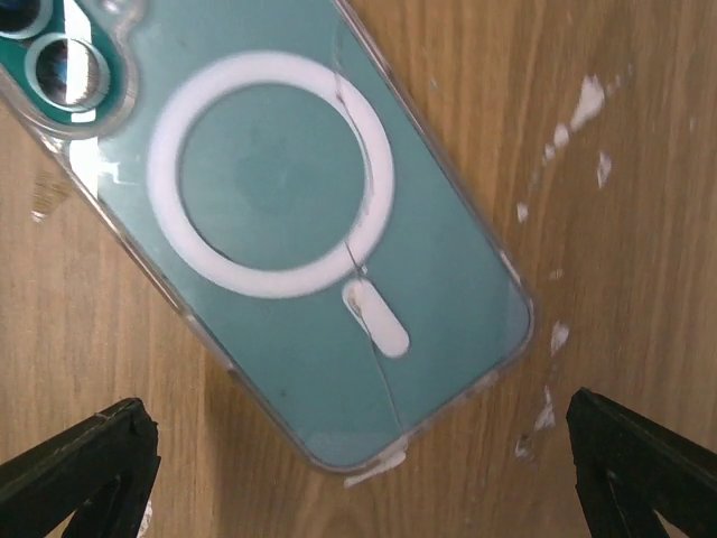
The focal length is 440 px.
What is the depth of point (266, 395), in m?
0.120
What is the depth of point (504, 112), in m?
0.117
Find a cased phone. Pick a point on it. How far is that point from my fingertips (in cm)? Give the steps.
Where the fingertips would meet: at (362, 421), depth ≈ 9.6 cm
Cased phone: at (242, 137), depth ≈ 11.0 cm
Ahead = object depth − fingertip depth = 11.0 − 9.6 = 1.4 cm
Right of the fingertips ≈ -3.0 cm
Down from the fingertips ≈ -6.6 cm
Total distance = √(ahead² + right² + down²) = √(1.4² + (-3.0)² + (-6.6)²) = 7.4 cm
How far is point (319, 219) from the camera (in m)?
0.115
